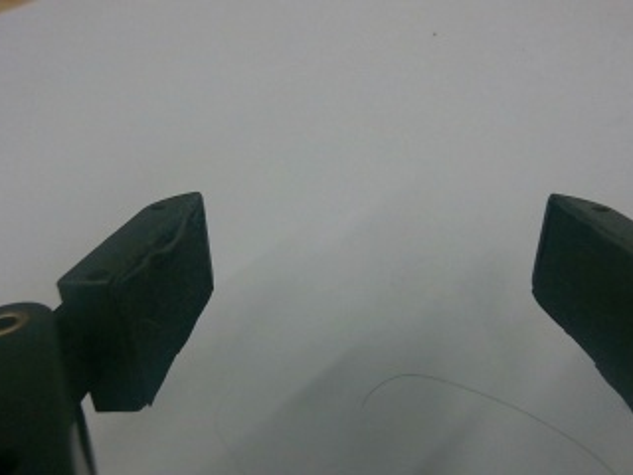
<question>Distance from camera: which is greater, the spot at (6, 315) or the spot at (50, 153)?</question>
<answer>Between the spot at (50, 153) and the spot at (6, 315), the one that lies farther from the camera is the spot at (50, 153).</answer>
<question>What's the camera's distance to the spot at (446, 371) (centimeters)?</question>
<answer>Measured from the camera, the spot at (446, 371) is 12.6 centimeters away.</answer>
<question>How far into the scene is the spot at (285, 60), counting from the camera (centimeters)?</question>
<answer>Measured from the camera, the spot at (285, 60) is 25.7 centimeters away.</answer>
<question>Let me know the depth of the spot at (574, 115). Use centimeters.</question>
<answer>The estimated depth of the spot at (574, 115) from the camera is 19.3 centimeters.</answer>
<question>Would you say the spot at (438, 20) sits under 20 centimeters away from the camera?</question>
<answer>no</answer>
